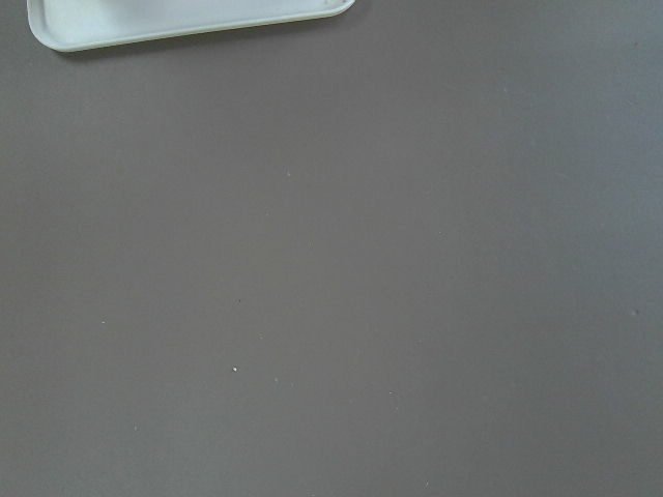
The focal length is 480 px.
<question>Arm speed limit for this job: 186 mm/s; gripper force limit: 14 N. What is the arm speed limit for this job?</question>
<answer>186 mm/s</answer>
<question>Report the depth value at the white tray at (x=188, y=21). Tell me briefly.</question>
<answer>Close to 43.6 cm.</answer>
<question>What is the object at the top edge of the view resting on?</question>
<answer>A plain grey surface</answer>
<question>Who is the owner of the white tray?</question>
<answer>The photo does not show who owns the white tray.</answer>
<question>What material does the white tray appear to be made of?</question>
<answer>The white tray appears to be made of plastic.</answer>
